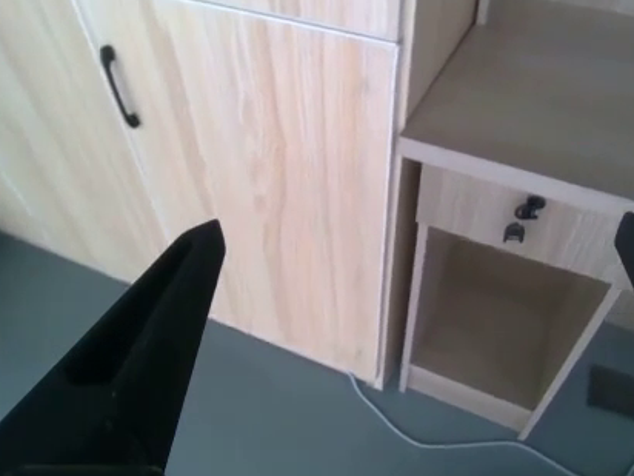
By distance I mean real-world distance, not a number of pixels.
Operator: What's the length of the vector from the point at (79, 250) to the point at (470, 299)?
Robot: 86.3 centimeters
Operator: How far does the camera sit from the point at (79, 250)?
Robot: 118.1 centimeters
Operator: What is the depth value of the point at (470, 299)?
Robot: 103.3 centimeters
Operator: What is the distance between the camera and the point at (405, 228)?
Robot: 70.9 centimeters
